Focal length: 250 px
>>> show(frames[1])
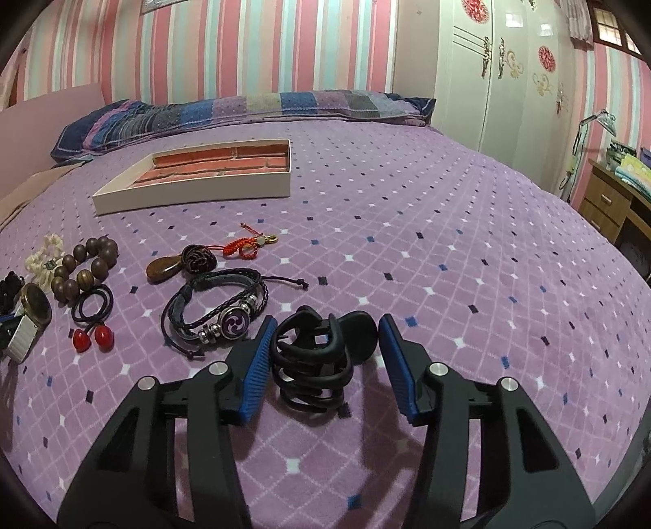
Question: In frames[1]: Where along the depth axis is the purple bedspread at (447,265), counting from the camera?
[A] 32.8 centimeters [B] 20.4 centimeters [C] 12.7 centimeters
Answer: [B] 20.4 centimeters

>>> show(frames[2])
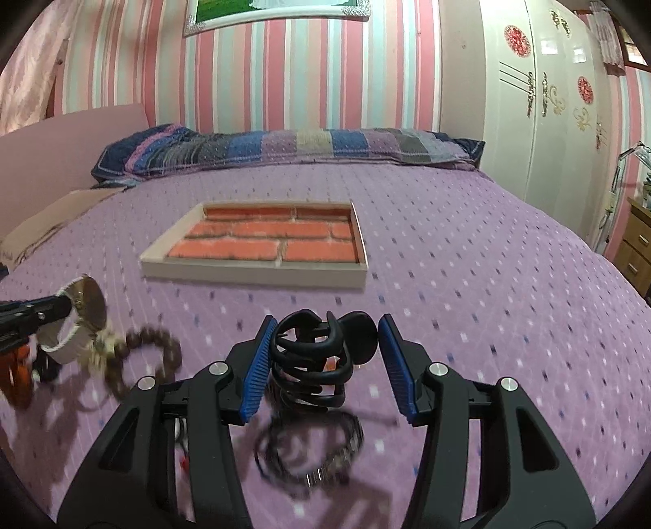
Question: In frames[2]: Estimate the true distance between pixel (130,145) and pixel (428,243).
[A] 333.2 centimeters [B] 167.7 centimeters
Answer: [B] 167.7 centimeters

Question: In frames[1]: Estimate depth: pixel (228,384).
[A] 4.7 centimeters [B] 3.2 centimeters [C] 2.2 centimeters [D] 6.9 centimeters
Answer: [D] 6.9 centimeters

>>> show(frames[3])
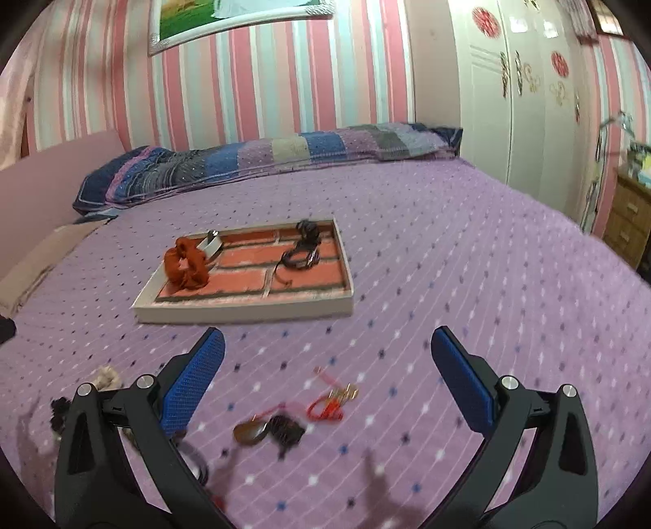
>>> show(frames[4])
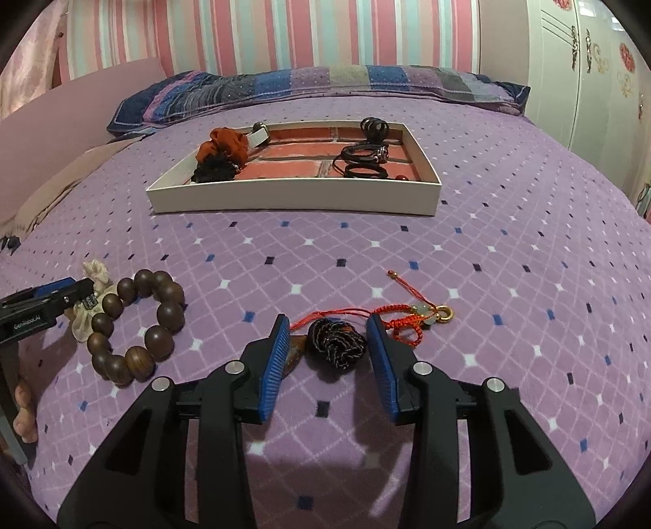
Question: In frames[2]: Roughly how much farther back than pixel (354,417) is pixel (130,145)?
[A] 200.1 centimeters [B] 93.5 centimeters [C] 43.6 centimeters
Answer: [B] 93.5 centimeters

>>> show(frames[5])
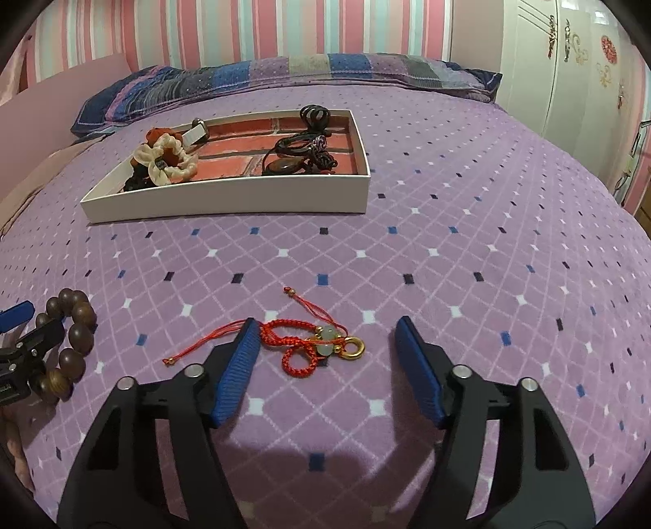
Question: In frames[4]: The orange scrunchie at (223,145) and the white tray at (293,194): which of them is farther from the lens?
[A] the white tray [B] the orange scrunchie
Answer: [B] the orange scrunchie

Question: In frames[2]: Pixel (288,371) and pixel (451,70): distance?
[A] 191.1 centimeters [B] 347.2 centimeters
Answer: [A] 191.1 centimeters

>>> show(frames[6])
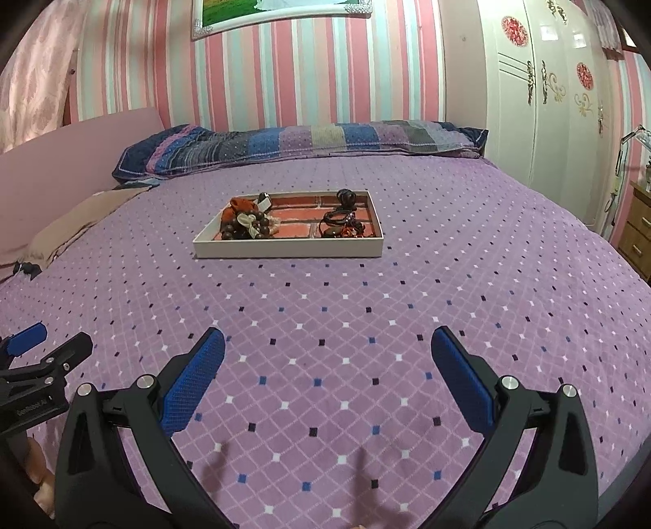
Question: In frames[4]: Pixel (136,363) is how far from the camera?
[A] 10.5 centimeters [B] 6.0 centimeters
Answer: [A] 10.5 centimeters

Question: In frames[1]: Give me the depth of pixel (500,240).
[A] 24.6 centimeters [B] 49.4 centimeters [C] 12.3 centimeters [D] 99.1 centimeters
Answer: [A] 24.6 centimeters

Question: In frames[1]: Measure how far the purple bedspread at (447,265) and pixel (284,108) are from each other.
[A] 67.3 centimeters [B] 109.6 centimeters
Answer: [B] 109.6 centimeters

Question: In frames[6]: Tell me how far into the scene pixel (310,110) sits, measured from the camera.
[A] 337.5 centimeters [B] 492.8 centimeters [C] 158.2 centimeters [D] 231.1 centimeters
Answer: [C] 158.2 centimeters

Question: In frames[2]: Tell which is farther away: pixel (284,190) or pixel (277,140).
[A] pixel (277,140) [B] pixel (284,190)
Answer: [A] pixel (277,140)

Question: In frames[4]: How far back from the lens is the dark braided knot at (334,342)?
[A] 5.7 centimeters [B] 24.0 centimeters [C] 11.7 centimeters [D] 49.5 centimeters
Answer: [C] 11.7 centimeters

